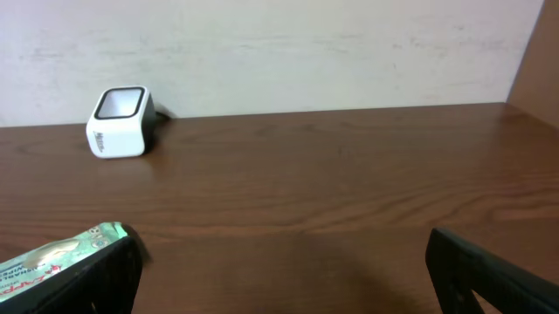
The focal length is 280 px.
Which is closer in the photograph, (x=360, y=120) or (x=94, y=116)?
(x=94, y=116)

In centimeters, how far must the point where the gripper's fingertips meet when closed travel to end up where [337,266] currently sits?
20.1

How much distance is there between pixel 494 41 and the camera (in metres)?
0.537

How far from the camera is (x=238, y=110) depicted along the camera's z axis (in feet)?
1.928

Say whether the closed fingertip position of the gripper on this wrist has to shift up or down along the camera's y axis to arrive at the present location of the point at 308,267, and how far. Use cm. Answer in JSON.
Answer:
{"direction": "down", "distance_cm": 7.3}

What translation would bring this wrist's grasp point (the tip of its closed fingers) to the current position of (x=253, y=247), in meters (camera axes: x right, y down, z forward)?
(-0.024, 0.061, 0.202)

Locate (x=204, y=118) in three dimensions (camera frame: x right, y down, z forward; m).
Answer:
(-0.149, -0.078, 0.586)

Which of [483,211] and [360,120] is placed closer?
[483,211]

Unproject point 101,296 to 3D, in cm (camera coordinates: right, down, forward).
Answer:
(-4.8, 3.8, 7.6)

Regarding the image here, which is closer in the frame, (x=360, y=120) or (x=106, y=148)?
(x=106, y=148)

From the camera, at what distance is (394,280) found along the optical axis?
258 mm

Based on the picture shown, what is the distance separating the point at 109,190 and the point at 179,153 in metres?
0.116

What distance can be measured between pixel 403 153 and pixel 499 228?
0.166 meters

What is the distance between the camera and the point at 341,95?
1.900 ft

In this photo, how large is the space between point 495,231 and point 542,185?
133 mm

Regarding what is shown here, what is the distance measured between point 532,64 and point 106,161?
0.790 m

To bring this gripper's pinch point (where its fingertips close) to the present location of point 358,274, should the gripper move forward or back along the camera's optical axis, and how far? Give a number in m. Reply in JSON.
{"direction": "forward", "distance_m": 0.170}

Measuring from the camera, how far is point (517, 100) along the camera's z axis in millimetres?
574

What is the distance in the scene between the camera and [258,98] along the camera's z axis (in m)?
0.576

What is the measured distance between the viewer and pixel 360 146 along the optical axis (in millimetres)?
465

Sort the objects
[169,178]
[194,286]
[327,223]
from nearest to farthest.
[194,286], [327,223], [169,178]

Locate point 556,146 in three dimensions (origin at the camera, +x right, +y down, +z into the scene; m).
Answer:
(0.442, -0.015, 0.444)

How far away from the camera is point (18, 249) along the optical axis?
30.8 cm

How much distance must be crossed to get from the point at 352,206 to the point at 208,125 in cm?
33.3

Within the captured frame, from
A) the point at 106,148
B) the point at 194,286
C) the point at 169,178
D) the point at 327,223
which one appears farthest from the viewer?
the point at 106,148

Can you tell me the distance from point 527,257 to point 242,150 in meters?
0.375

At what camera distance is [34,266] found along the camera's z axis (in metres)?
0.250
